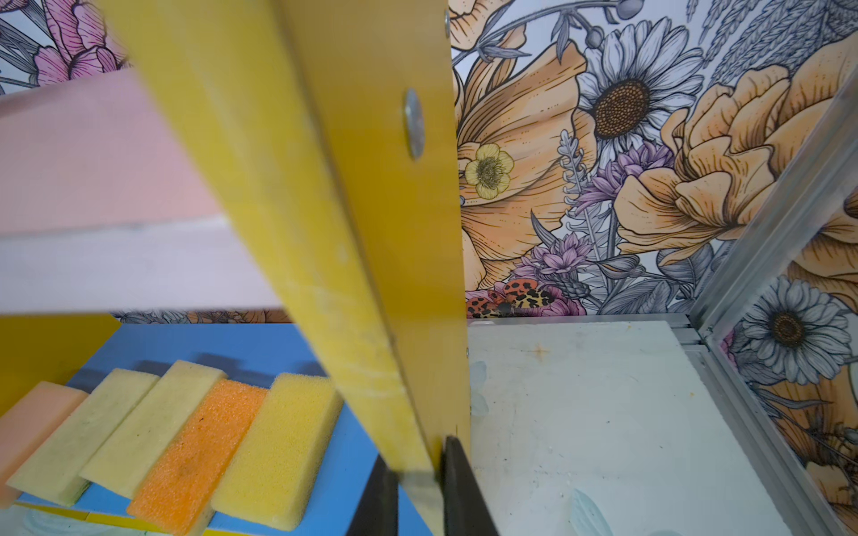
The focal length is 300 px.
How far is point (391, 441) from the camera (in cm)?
6.6
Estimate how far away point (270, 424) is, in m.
0.274
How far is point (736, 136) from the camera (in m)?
0.323
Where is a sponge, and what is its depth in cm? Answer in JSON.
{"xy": [266, 483], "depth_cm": 24.2}
